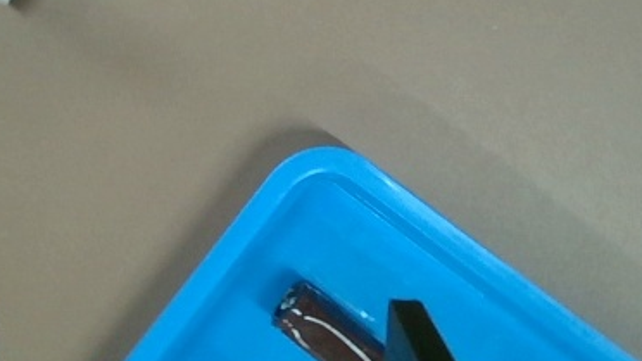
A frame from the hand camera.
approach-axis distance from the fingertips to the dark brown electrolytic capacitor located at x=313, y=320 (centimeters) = 19.1
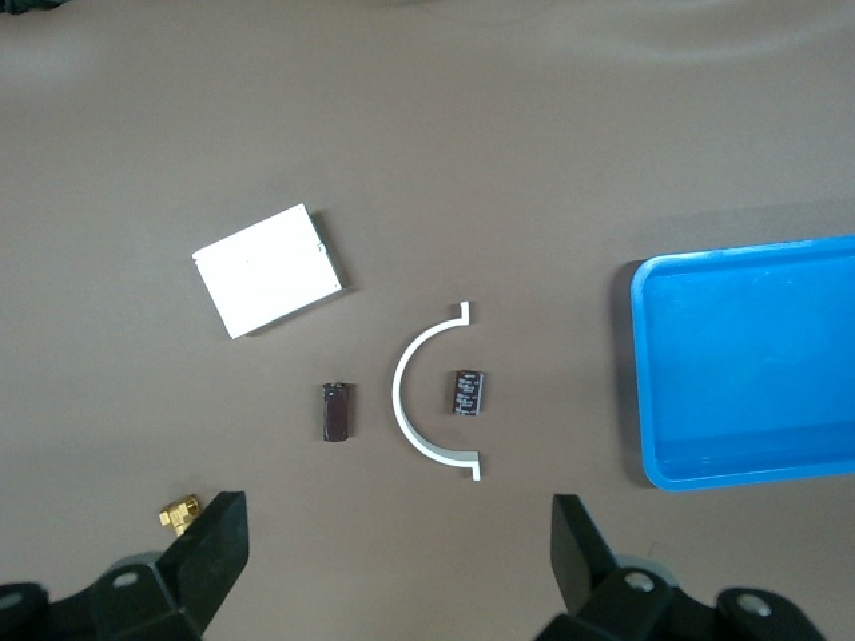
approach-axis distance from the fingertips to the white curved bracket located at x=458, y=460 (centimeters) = 40.4
